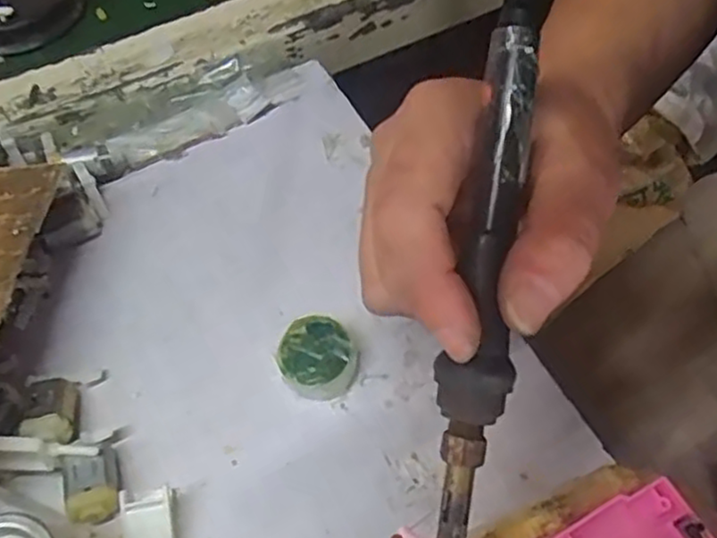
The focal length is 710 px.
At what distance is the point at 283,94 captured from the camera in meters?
0.401

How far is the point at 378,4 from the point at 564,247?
289mm

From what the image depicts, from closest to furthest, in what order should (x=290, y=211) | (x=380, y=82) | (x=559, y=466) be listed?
(x=559, y=466) → (x=290, y=211) → (x=380, y=82)

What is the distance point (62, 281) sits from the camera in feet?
1.115

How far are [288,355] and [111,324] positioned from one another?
0.089 m

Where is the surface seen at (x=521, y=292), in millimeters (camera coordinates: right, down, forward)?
(44, 6, 191)

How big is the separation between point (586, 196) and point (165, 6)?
0.358 m

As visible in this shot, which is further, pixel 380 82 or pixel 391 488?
pixel 380 82

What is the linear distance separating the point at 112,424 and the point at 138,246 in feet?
0.308

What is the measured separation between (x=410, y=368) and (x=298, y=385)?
49mm

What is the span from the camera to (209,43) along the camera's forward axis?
1.337ft

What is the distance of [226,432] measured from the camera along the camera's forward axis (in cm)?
29.8

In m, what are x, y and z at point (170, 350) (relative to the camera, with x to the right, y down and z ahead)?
(-0.085, 0.037, 0.319)

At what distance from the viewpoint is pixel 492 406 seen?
0.201m

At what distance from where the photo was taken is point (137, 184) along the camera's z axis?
0.373 m

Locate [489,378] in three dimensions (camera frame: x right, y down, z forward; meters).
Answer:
(0.037, 0.030, 0.198)

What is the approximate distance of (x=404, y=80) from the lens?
487 millimetres

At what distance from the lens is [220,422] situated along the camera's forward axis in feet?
0.988

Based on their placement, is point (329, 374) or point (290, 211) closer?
point (329, 374)

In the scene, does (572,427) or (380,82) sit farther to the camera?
(380,82)

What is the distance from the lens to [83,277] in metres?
0.340

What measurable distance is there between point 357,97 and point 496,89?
27.8 centimetres

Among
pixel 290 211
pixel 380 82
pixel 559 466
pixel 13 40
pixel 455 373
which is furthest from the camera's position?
pixel 380 82
